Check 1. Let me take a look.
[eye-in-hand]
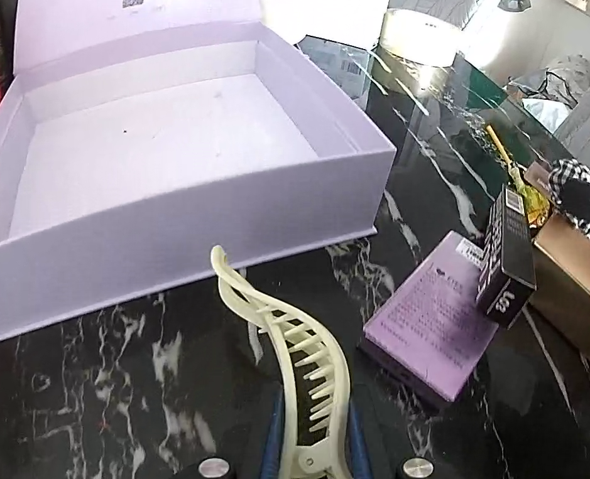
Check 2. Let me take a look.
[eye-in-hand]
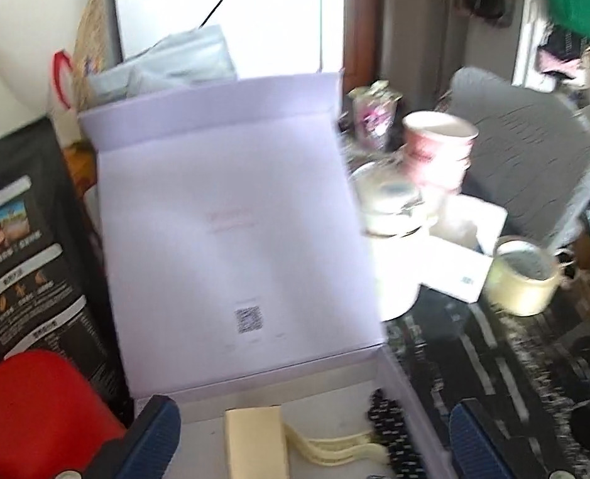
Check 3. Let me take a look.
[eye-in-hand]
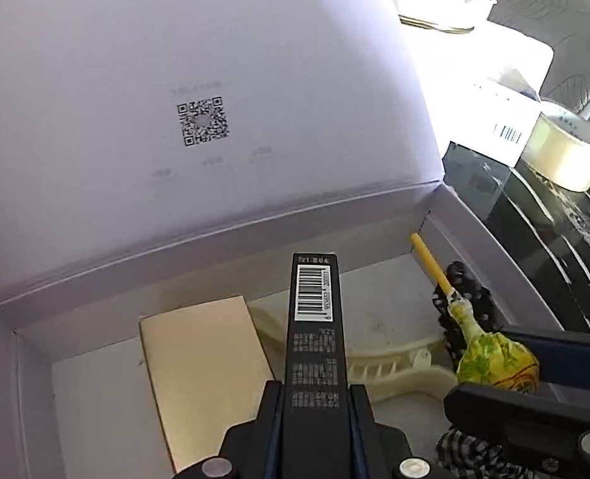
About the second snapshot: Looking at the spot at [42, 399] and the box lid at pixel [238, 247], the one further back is the box lid at pixel [238, 247].
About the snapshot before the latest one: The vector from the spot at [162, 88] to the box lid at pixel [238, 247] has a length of 241 millimeters.
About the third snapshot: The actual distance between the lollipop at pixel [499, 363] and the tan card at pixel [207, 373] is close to 93 millimeters.
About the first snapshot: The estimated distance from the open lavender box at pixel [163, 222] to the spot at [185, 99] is 191 millimeters.
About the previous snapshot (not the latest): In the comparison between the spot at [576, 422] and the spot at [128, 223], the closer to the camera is the spot at [576, 422].
